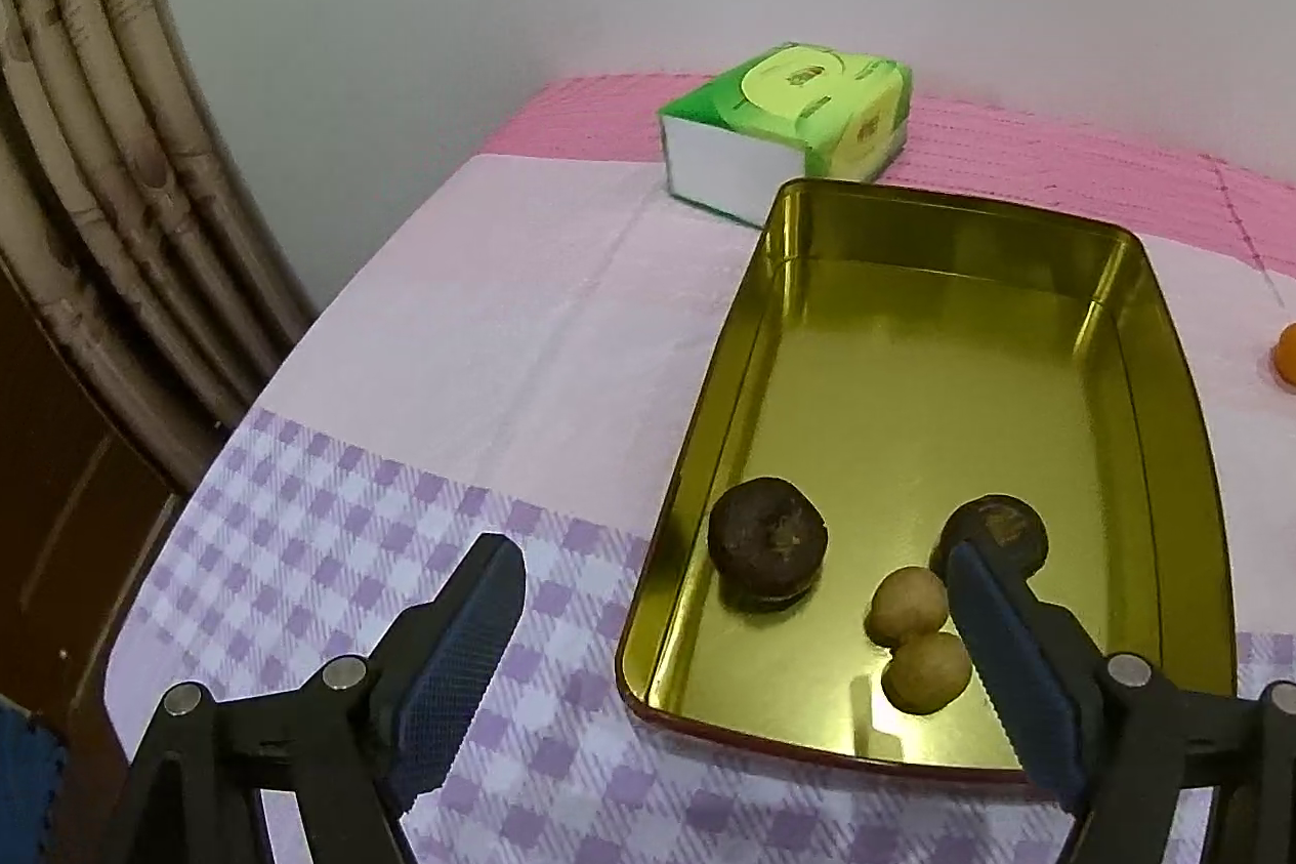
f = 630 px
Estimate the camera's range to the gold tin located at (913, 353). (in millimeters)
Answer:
272 mm
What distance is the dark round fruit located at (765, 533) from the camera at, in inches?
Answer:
7.5 in
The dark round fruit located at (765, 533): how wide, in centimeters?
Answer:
3.9 cm
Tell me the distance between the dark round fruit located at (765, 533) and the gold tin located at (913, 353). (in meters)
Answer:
0.121 m
